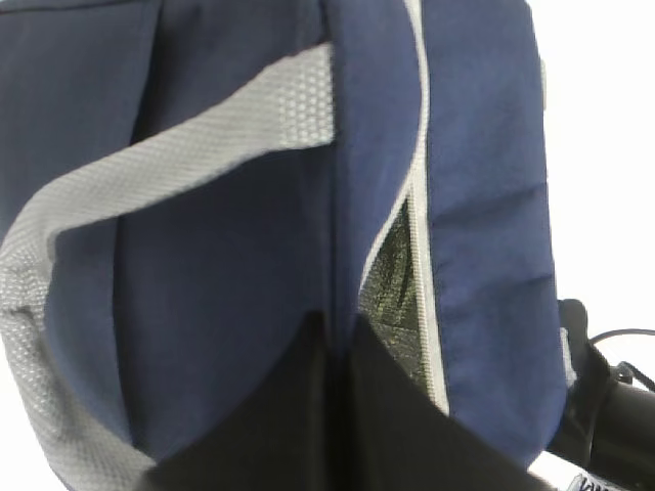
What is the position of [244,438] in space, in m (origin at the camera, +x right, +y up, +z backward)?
(-0.011, -0.028, -0.067)

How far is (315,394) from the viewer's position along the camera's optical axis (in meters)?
0.081

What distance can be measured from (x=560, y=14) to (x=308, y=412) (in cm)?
53.4

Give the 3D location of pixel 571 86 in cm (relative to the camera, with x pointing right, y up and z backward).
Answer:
(24.3, 14.1, -50.6)

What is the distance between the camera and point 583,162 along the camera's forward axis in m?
0.520

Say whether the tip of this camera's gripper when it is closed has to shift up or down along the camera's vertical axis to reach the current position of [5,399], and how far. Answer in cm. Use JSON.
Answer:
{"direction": "down", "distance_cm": 6.0}

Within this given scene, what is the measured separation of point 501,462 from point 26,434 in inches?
11.60

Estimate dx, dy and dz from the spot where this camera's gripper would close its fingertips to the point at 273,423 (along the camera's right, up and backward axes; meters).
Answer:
(-0.010, 0.004, 0.049)

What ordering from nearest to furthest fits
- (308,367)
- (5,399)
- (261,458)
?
(261,458) < (308,367) < (5,399)

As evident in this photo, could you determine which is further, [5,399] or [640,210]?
[640,210]

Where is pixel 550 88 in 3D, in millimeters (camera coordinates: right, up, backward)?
(214, 135, -490)

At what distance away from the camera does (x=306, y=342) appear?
0.099 meters

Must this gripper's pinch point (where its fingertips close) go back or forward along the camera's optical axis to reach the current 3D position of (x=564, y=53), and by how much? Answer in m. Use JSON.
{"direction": "forward", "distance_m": 0.380}

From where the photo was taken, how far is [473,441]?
0.226ft

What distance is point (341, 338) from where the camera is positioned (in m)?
0.102

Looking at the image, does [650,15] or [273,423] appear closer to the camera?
[273,423]

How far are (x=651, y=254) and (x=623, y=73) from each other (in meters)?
0.205

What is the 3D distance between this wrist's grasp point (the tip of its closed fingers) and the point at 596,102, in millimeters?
517

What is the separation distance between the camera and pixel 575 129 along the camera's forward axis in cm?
51.1

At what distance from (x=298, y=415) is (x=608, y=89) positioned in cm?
58.1

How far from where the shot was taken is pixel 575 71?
508mm

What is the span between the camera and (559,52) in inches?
19.56

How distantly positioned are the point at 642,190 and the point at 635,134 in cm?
6.3

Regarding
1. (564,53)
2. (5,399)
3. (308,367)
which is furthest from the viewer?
(564,53)

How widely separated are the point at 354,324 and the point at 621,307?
0.540 metres

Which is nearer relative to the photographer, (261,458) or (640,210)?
(261,458)

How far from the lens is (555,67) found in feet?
1.615
